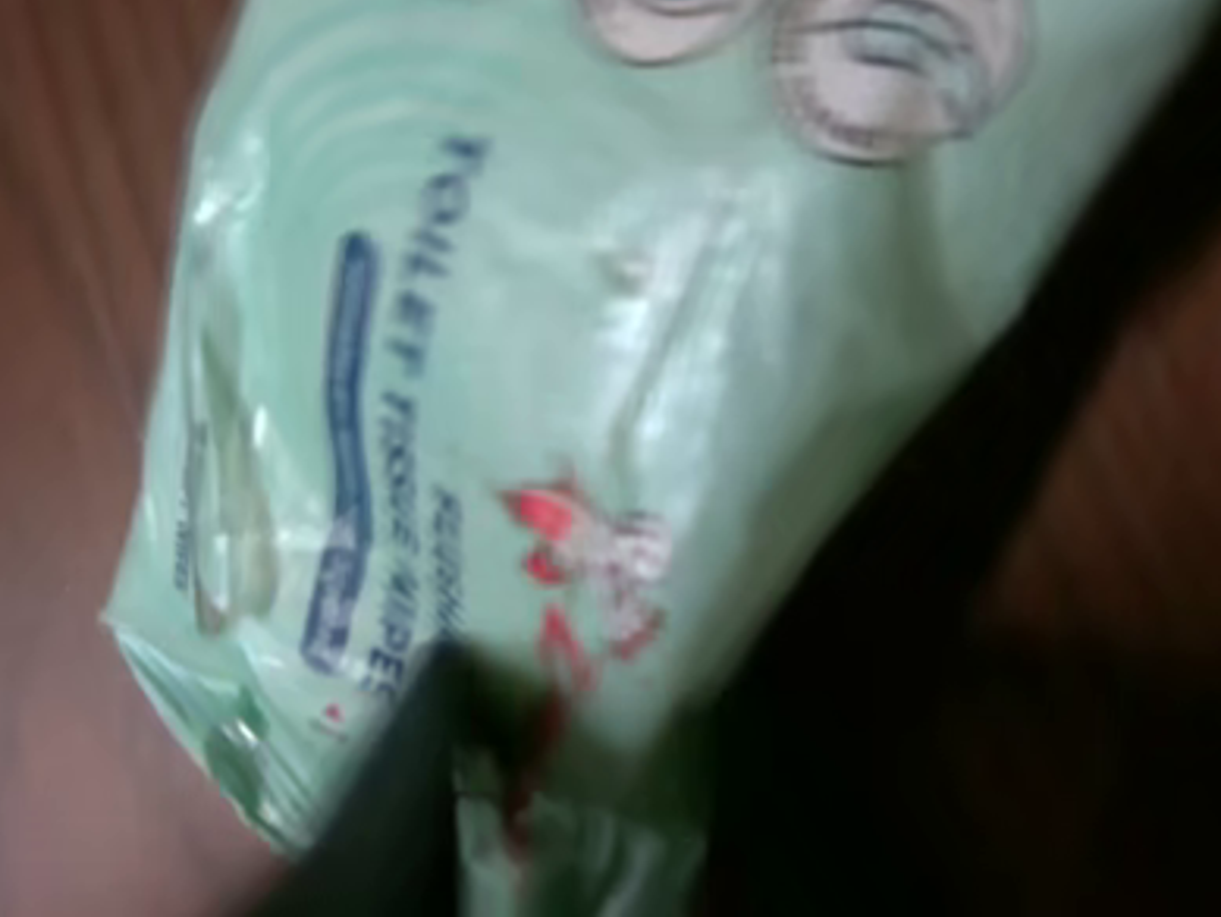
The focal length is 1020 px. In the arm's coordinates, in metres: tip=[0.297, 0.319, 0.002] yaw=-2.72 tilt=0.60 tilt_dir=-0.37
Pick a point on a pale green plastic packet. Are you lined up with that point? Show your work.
Pale green plastic packet: at (707, 58)
Where the gripper would land if it went straight down: (615, 678)
Error right in the image ≈ 0.020 m
Error up in the image ≈ 0.056 m
Image right, in the arm's axes = (cos(yaw), sin(yaw)) = (cos(-2.72), sin(-2.72)) = (-0.912, -0.409)
Image up, in the arm's axes = (-sin(yaw), cos(yaw)) = (0.409, -0.912)
Move = error right · image right + error up · image up = 0.020 · (-0.912, -0.409) + 0.056 · (0.409, -0.912) = (0.005, -0.059) m
Goal = tip + move = (0.297, 0.319) + (0.005, -0.059) = (0.302, 0.260) m
Length of the move = √(0.005² + (-0.059)²) = 0.059 m
Lined up (within 0.02 m)? 0.059 ≥ 0.02, so no
